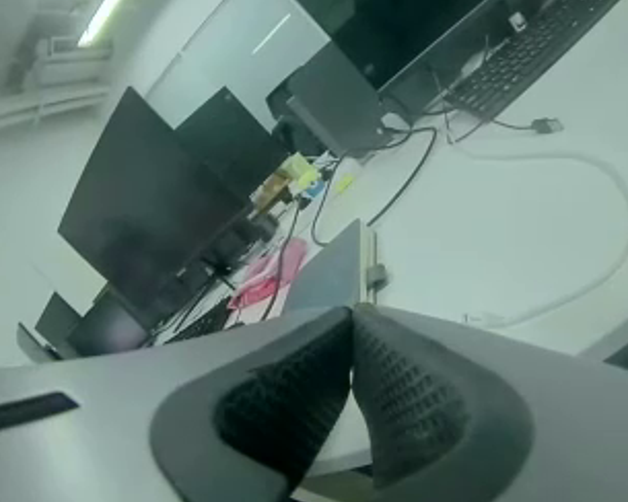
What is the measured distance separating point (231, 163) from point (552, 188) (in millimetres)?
1118

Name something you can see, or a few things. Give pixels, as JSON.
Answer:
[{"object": "notebook", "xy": [328, 264]}]

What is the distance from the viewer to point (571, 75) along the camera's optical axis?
260 mm

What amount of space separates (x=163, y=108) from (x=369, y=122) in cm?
369.6

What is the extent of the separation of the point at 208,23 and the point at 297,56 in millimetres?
1129

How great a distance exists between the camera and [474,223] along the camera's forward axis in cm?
26.9

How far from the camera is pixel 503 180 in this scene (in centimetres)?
27.0

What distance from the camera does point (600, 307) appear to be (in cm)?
13.3

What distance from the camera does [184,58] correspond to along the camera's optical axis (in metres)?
3.039

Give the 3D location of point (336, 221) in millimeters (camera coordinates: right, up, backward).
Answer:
(40, 52, -563)

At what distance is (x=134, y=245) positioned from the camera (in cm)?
83.3

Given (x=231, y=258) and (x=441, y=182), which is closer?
(x=441, y=182)

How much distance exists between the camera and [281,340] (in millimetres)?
96

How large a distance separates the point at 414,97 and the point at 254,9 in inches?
123.55

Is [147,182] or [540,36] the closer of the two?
[540,36]

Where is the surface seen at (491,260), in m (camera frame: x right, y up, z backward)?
(0.135, -0.013, -0.225)

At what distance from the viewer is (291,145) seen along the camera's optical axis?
1.734m

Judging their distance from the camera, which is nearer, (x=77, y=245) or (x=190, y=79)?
(x=77, y=245)
